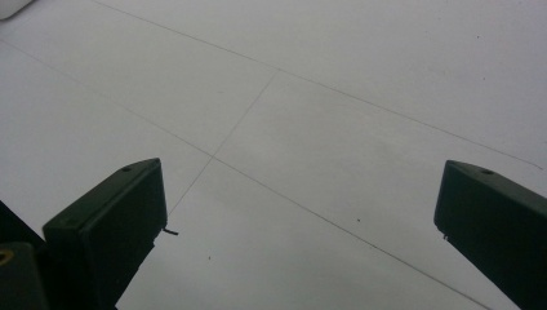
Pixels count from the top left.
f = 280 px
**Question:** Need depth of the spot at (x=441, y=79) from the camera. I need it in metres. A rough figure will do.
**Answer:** The spot at (x=441, y=79) sits about 0.21 metres away.

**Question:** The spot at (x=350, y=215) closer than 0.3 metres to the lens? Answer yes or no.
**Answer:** Yes.

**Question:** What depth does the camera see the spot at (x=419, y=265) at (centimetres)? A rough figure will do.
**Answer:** Around 16 centimetres.

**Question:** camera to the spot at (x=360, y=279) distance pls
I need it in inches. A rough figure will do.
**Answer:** Maybe 6 inches.

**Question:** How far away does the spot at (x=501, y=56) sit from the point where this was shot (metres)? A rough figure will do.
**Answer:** It's 0.21 metres away.

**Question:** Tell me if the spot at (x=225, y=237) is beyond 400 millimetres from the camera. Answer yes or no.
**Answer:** No.

